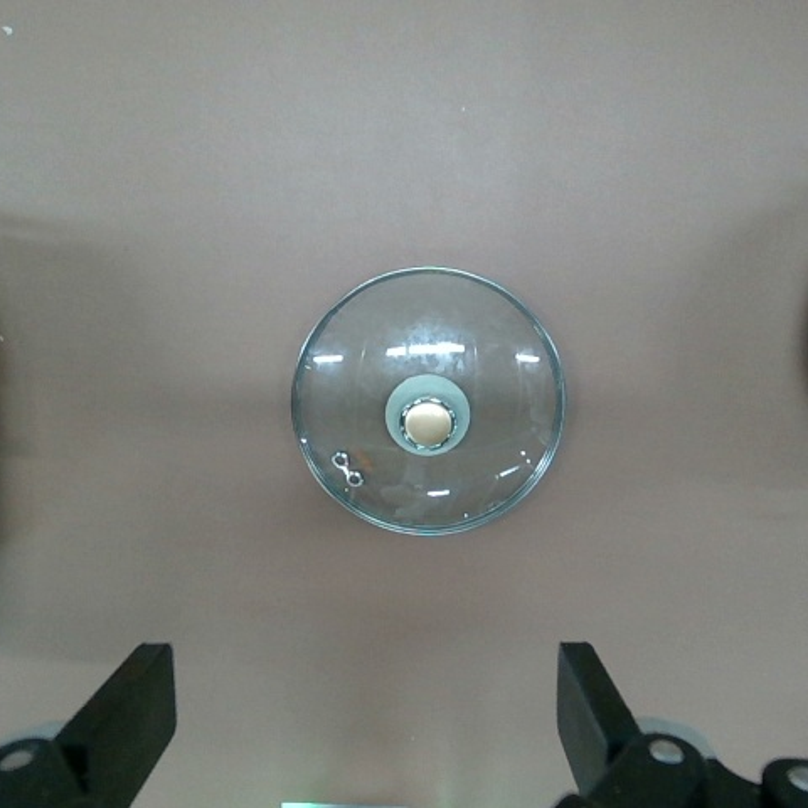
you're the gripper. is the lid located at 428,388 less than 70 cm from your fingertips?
Yep
